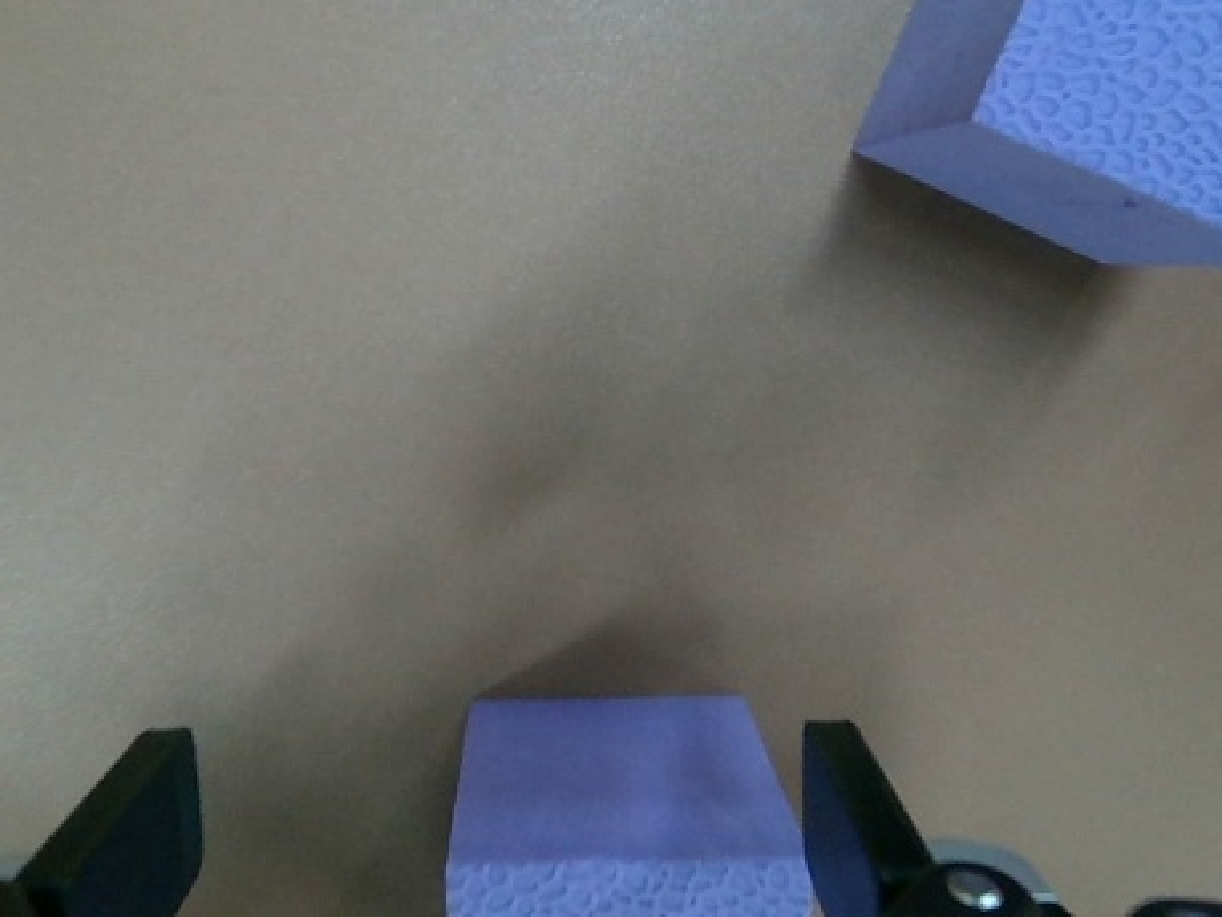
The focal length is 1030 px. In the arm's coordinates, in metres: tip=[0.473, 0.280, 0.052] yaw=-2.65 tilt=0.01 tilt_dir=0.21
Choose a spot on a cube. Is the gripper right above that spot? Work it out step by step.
Cube: pixel (625, 862)
Spot straight below the gripper: (519, 615)
Gap right in the image ~ 0.020 m
Gap up in the image ~ -0.021 m
Image right, in the arm's axes = (cos(yaw), sin(yaw)) = (cos(-2.65), sin(-2.65)) = (-0.882, -0.472)
Image up, in the arm's axes = (-sin(yaw), cos(yaw)) = (0.472, -0.882)
Move = gap right * image right + gap up * image up = 0.020 * (-0.882, -0.472) + (-0.021) * (0.472, -0.882) = (-0.028, 0.009) m
Goal = tip + move = (0.473, 0.280) + (-0.028, 0.009) = (0.445, 0.289) m
Length of the move = sqrt((-0.028)**2 + 0.009**2) = 0.029 m
Lined up (within 0.02 m)? 0.029 >= 0.02, so no
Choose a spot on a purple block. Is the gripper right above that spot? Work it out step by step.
Purple block: pixel (1151, 65)
Spot straight below the gripper: (519, 615)
Gap right in the image ~ 0.099 m
Gap up in the image ~ 0.104 m
Image right, in the arm's axes = (cos(yaw), sin(yaw)) = (cos(-2.65), sin(-2.65)) = (-0.882, -0.472)
Image up, in the arm's axes = (-sin(yaw), cos(yaw)) = (0.472, -0.882)
Move = gap right * image right + gap up * image up = 0.099 * (-0.882, -0.472) + 0.104 * (0.472, -0.882) = (-0.038, -0.138) m
Goal = tip + move = (0.473, 0.280) + (-0.038, -0.138) = (0.435, 0.142) m
Length of the move = sqrt((-0.038)**2 + (-0.138)**2) = 0.143 m
Lined up (within 0.02 m)? 0.143 >= 0.02, so no
